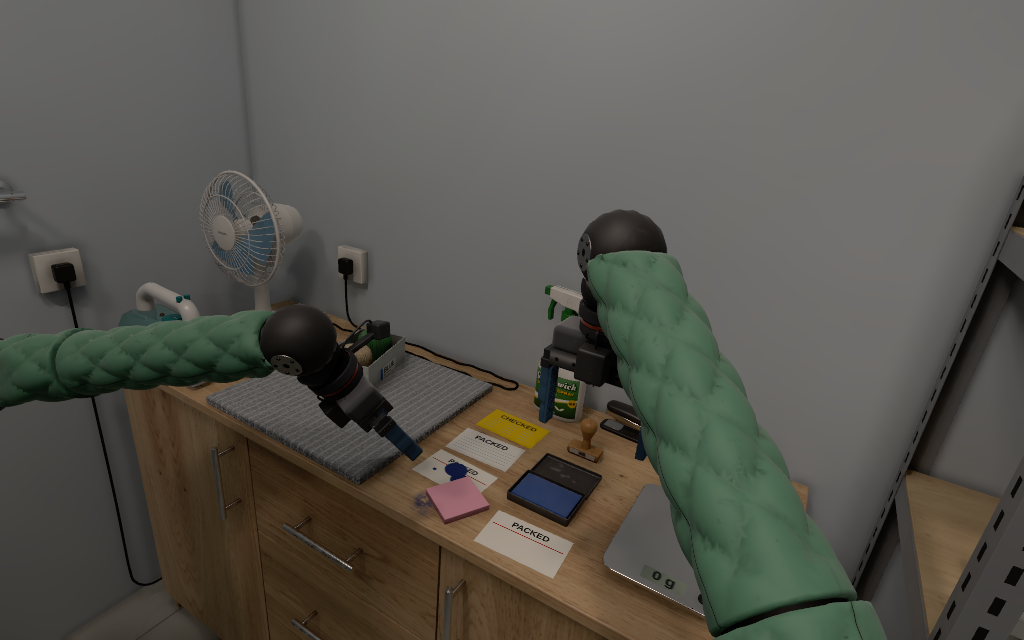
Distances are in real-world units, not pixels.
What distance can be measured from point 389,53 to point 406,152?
0.684ft

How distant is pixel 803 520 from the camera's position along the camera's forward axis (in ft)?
1.100

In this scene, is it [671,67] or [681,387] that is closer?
[681,387]

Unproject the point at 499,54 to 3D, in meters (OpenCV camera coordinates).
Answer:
(-0.024, -0.516, 1.055)

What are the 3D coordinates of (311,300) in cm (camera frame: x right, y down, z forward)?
(-57.6, -5.6, 155.9)

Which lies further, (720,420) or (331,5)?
(331,5)

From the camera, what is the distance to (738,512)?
337 mm

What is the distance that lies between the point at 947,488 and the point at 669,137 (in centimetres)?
71.0

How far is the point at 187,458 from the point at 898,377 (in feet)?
4.515

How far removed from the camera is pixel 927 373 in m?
0.840

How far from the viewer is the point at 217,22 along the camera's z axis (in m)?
1.349

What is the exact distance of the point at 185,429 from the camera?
3.772 feet

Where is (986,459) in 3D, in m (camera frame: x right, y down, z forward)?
(0.728, 0.214, 0.832)

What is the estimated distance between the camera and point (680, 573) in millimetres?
743

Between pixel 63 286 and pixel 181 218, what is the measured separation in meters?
0.309

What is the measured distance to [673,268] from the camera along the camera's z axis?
48.0cm

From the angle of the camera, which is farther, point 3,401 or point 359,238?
point 359,238

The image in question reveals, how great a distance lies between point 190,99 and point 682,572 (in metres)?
1.486

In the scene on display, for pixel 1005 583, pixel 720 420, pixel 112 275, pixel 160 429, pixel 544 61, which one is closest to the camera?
pixel 720 420

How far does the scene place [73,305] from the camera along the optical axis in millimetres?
1241

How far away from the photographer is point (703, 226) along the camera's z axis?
95.0 centimetres

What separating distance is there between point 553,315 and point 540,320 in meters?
0.096

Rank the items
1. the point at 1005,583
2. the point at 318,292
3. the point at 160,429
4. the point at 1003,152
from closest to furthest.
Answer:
the point at 1005,583 → the point at 1003,152 → the point at 160,429 → the point at 318,292
